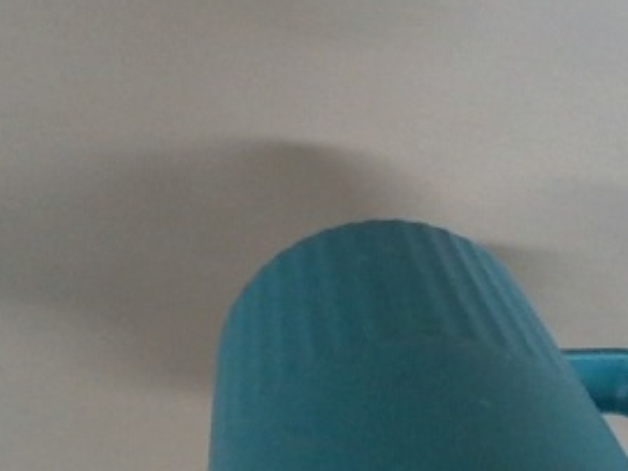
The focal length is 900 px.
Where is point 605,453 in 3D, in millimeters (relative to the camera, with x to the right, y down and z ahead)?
(44, 33, 135)

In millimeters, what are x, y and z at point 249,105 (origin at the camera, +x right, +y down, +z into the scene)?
(-19, -37, 259)

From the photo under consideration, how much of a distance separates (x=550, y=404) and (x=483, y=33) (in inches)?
5.36

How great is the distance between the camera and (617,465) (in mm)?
136

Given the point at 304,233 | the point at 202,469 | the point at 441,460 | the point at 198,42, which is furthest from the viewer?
the point at 202,469

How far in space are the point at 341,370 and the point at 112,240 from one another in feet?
0.507

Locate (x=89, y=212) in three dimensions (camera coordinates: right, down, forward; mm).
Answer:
(-70, -7, 276)

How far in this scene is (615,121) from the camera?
25.4 centimetres

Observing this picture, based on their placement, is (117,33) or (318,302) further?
(117,33)

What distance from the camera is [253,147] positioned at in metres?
0.264

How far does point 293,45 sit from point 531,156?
0.075 m

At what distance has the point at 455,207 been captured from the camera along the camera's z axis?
0.877 ft

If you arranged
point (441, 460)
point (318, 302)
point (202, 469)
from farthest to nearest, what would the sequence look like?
1. point (202, 469)
2. point (318, 302)
3. point (441, 460)

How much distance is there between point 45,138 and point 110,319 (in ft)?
0.207

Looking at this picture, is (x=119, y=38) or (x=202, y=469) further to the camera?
(x=202, y=469)

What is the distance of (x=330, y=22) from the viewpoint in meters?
0.248

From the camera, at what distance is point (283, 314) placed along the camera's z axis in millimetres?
166

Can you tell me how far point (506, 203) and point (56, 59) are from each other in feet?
0.449

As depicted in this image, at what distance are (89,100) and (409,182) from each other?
9.6 centimetres

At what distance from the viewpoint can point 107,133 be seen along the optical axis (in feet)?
0.870

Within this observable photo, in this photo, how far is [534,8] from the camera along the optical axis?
0.243 meters

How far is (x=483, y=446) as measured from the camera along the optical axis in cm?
12.2

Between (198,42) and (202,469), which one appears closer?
(198,42)
